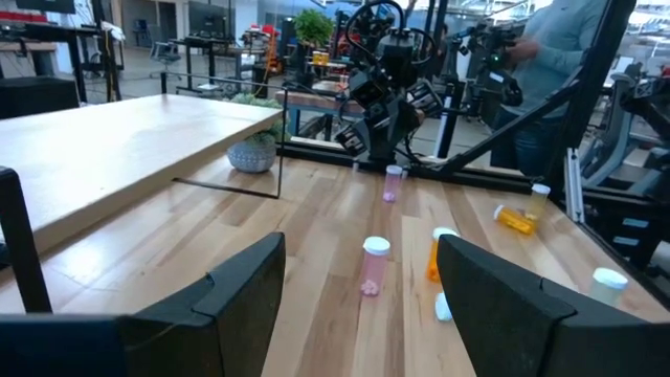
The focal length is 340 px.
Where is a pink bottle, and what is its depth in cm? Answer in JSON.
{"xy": [375, 245], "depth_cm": 34.5}
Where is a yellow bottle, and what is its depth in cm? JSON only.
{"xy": [506, 215], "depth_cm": 56.4}
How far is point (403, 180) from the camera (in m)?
0.71
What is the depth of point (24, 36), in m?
3.15
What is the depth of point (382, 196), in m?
0.62
